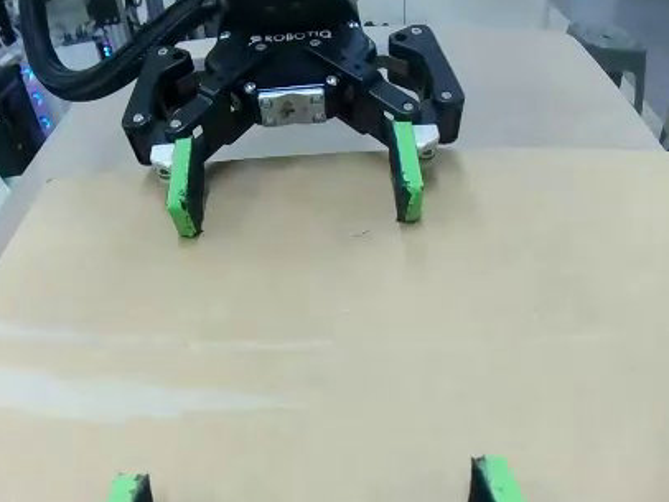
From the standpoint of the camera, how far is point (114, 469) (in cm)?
16.2

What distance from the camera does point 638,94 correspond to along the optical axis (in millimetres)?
2032

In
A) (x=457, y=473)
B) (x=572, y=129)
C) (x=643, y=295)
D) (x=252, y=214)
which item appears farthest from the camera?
(x=572, y=129)

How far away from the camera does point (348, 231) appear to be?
9.53 inches

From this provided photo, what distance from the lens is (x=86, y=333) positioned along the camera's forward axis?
205mm

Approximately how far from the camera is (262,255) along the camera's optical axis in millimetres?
233

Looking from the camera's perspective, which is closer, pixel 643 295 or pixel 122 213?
pixel 643 295

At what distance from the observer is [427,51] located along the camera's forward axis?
0.265 m

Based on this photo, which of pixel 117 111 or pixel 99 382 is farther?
pixel 117 111

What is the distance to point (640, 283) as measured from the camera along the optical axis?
0.700 ft

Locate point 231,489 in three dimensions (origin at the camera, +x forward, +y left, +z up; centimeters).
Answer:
(15.7, 2.9, -6.7)

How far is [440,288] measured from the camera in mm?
215

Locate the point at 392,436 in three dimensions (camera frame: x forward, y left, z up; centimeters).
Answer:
(16.9, -1.8, -5.4)

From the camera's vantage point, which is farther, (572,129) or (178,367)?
(572,129)

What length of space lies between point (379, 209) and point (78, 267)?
0.130 m

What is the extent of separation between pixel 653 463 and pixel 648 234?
11.4 centimetres

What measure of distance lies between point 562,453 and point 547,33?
668mm

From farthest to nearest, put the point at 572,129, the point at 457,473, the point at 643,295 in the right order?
the point at 572,129 > the point at 643,295 > the point at 457,473

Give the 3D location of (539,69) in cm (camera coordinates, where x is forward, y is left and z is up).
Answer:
(60.6, -22.4, 20.0)

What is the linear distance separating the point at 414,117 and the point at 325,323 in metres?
0.100

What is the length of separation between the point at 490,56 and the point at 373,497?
1.913 feet

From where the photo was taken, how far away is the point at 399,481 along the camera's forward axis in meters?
0.157

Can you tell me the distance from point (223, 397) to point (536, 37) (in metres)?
0.660
